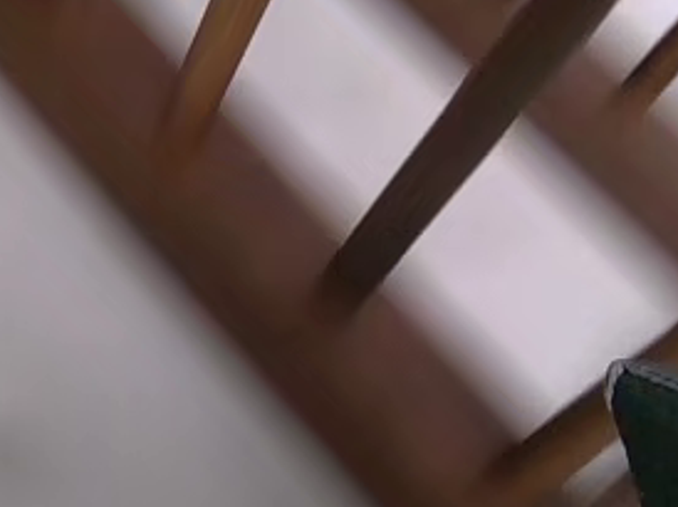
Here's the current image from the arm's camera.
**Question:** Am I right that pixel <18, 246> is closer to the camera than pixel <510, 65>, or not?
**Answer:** no

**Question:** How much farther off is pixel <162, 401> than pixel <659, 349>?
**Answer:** Around 2 centimeters, I think.

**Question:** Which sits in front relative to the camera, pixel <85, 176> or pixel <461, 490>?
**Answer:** Should be pixel <461, 490>.

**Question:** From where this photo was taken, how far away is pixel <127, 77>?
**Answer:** Somewhere near 16 centimeters.

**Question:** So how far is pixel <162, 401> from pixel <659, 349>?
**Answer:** Straight line: 7 centimeters.

